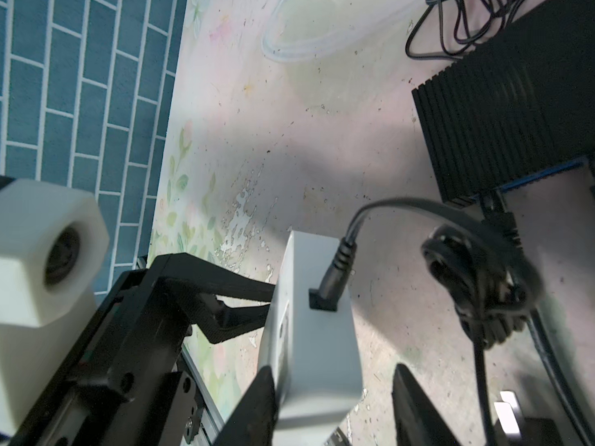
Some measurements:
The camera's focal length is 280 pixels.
> Say whether the plug at (332, 274) is within 10 mm of the line the gripper points along.
No.
> If the plug at (332, 274) were slid to the switch at (313, 347), which way would it move in the image, down or up?
Down.
